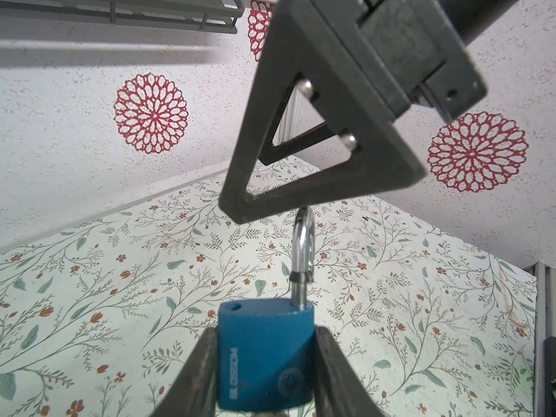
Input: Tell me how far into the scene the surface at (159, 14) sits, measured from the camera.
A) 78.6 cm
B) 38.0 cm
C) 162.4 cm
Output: B) 38.0 cm
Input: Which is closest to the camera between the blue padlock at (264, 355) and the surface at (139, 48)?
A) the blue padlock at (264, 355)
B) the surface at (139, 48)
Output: A) the blue padlock at (264, 355)
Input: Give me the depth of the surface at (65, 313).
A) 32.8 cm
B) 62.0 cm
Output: A) 32.8 cm
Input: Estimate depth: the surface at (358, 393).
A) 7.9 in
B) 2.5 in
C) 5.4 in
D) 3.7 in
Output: B) 2.5 in
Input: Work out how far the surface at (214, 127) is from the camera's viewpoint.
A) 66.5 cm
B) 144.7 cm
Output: A) 66.5 cm
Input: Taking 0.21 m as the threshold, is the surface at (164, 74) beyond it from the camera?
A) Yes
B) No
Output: A) Yes
